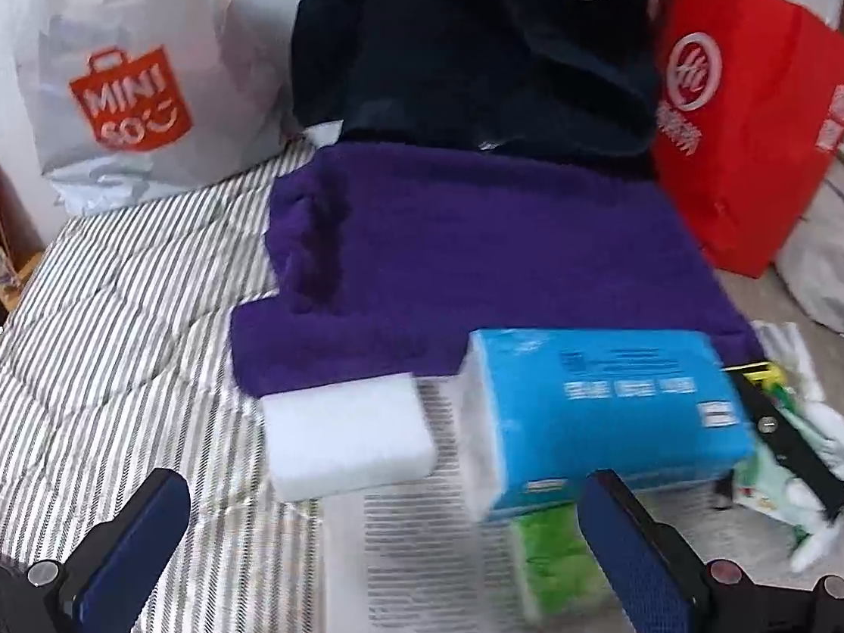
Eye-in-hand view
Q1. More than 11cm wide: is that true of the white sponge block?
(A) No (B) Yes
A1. A

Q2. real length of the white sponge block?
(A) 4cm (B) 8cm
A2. B

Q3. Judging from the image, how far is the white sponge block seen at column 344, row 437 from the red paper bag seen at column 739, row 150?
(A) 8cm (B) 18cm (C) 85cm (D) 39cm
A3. D

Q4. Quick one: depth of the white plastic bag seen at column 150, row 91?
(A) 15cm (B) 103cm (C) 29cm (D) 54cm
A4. C

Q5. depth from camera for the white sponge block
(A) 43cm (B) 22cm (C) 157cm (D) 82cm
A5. B

